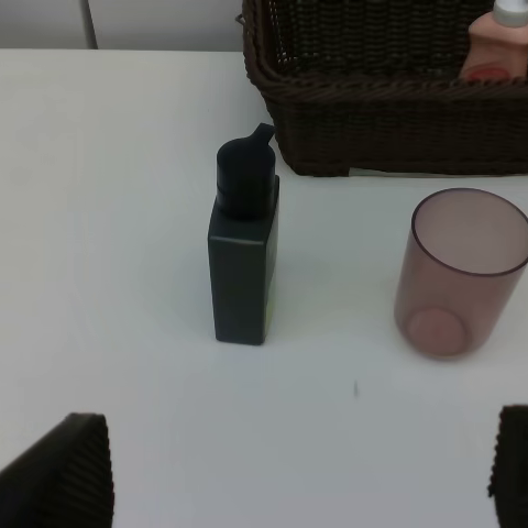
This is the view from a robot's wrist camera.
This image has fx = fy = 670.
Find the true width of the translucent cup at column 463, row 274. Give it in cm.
About 6.6cm.
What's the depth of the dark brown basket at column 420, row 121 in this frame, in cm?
About 49.3cm.
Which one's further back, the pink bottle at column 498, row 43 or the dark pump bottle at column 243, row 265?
The pink bottle.
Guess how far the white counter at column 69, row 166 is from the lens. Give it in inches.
About 21.8in.
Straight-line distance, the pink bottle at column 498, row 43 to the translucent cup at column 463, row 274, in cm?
About 23.4cm.
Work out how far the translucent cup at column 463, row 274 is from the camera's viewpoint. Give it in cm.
About 35.9cm.
